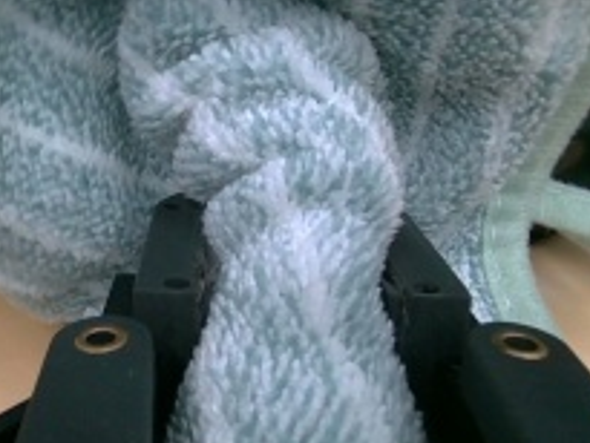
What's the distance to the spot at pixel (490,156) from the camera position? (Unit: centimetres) 11.2 centimeters.
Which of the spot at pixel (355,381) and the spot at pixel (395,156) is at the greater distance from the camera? The spot at pixel (395,156).
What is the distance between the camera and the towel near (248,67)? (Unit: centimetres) 8.6 centimeters.
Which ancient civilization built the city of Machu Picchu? The Inca
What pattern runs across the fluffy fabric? Pale stripes
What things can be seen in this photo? A striped, fluffy blue-green towel and a black two-jawed gripper are in view above a tan surface.
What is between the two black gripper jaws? A fold of fluffy cloth
